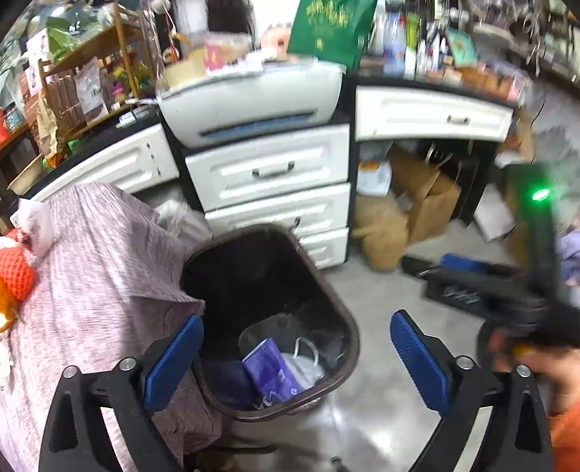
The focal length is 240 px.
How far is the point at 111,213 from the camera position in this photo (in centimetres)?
21.6

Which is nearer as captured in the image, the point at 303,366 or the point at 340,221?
the point at 303,366

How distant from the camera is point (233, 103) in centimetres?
43.8

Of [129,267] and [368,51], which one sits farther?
[368,51]

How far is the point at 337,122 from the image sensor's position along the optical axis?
56.0 centimetres

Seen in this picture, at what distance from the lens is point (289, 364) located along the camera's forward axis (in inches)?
16.55

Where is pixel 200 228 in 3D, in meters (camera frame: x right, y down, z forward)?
(-0.254, -0.022, 0.651)

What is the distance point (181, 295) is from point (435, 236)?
115.3cm

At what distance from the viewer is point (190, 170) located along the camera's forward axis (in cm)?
55.3

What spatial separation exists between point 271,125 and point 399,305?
0.754 meters

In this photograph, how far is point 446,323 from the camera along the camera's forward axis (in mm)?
727

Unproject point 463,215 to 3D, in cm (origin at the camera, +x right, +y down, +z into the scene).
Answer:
(93.3, -12.0, 105.0)

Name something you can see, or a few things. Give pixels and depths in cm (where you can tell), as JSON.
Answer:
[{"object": "purple plastic bag", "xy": [271, 371], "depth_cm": 43.2}, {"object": "printer", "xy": [253, 101], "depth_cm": 44.5}, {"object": "dark brown trash bin", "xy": [347, 328], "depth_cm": 27.6}, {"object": "purple-grey cloth", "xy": [85, 281]}]

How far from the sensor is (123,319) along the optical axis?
12.4 centimetres

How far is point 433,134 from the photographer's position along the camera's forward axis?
24.14 inches

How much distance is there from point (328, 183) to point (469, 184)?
79.2cm

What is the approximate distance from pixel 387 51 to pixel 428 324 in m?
0.924

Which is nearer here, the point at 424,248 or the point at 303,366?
the point at 303,366
